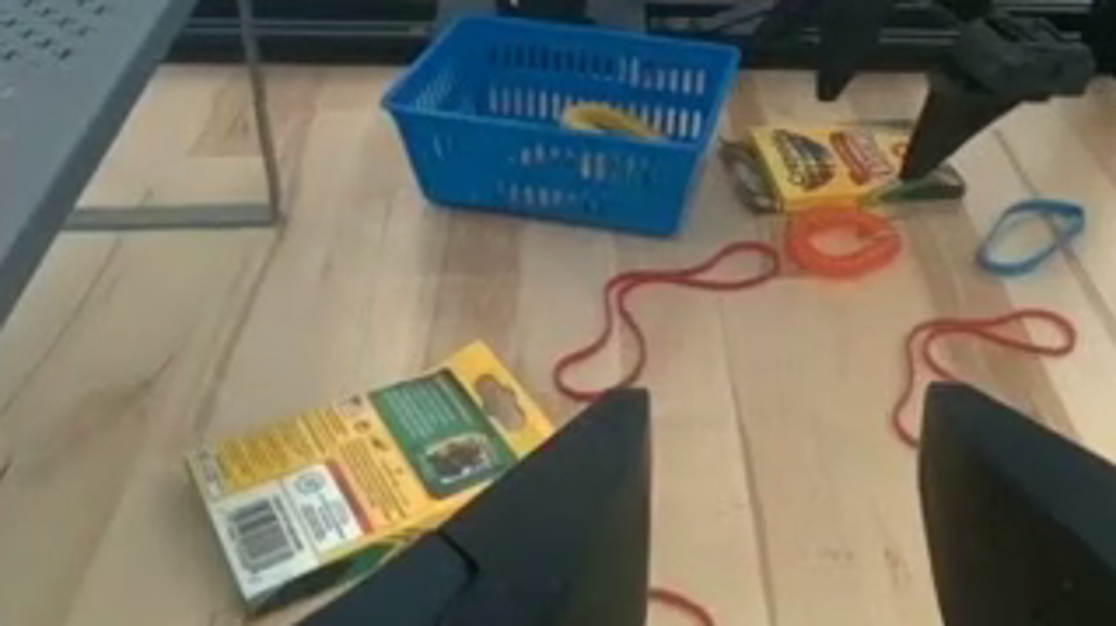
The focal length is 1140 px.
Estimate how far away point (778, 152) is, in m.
0.597
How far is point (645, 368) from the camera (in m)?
0.462
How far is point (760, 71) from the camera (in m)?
0.696
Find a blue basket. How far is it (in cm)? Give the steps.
Location: (505, 71)
Edges: (385, 101), (708, 142)
Span in the image = sqrt((708 - 385)^2 + (142 - 101)^2) = 326 px
Physical span: about 16.7 cm
Distance from the camera = focal length * physical span / span in the image = 1140 * 16.7 / 326 = 58.4 cm
